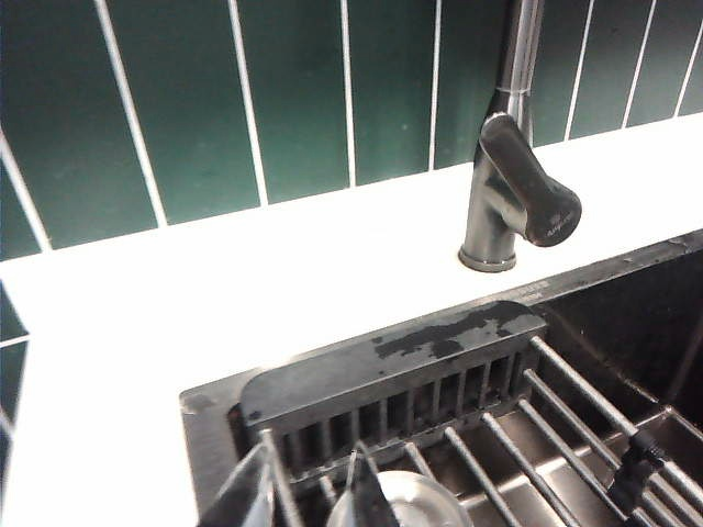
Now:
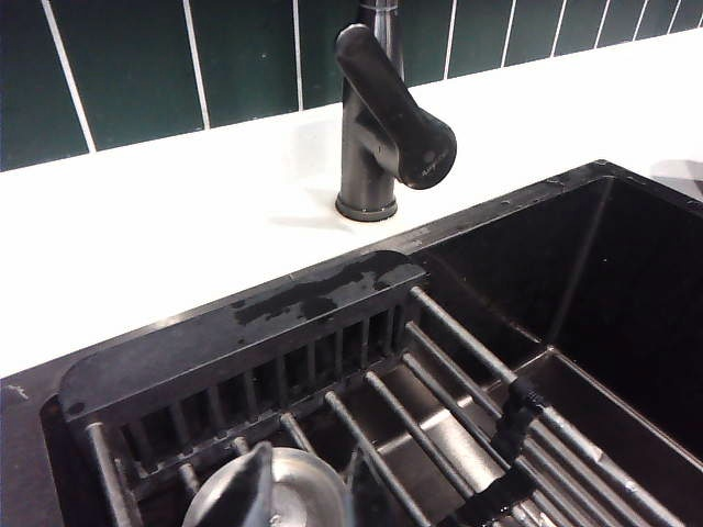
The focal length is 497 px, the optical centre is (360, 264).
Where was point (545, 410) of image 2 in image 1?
[666, 464]
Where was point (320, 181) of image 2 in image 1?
[443, 232]
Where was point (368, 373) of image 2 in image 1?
[485, 414]
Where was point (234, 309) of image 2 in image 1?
[374, 344]
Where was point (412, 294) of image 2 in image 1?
[532, 343]
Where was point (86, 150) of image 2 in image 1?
[258, 204]
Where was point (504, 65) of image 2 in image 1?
[626, 126]
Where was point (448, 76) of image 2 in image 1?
[569, 137]
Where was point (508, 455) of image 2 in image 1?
[625, 506]
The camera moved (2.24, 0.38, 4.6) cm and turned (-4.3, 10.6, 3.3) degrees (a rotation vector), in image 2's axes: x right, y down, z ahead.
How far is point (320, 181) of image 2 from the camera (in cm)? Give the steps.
Match in image 1: (443, 232)
Lens distortion: small
Without the rotation = (443, 232) rotated by (4.3, -10.6, -3.3) degrees = (348, 193)
Parallax in x = 348 - 320 = 28 px
Pixels from centre = 348 - 360 = -12 px
Depth = (focal length * move right - pixels from centre * move ahead) / parallax = (497 * 2.24 - (-12) * 4.6) / 28 = (1113.28 - (-55.2)) / 28 = 1168.48 / 28 = 41.7 cm
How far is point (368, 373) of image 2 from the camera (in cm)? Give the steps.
Match in image 1: (485, 414)
Lens distortion: small
Without the rotation = (485, 414) rotated by (4.3, -10.6, -3.3) degrees = (396, 366)
Parallax in x = 396 - 368 = 28 px
Pixels from centre = 396 - 360 = 36 px
Depth = (focal length * move right - pixels from centre * move ahead) / parallax = (497 * 2.24 - 36 * 4.6) / 28 = (1113.28 - 165.6) / 28 = 947.68 / 28 = 33.8 cm
